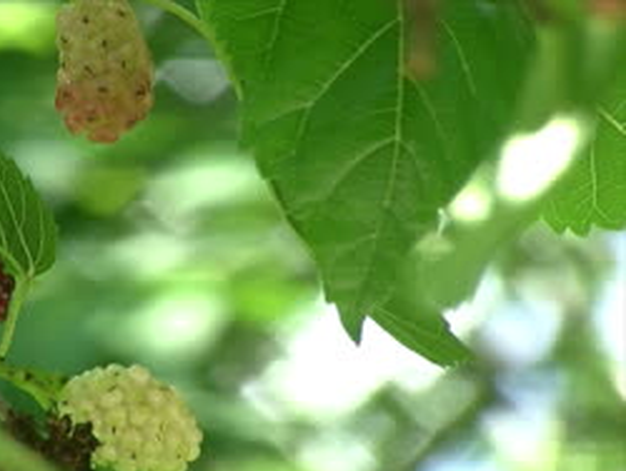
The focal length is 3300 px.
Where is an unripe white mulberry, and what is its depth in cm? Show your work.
Position in the image: (133, 422)
Endpoints: (71, 379), (191, 459)
Size in the image = √((191 - 71)² + (459 - 379)²) = 144 px
Real size ≈ 1.7 cm
Distance = focal length × real size / size in the image = 3300 × 1.7 / 144 = 39.0 cm
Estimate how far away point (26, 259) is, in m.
0.427
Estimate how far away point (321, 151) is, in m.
0.394
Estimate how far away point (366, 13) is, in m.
0.393
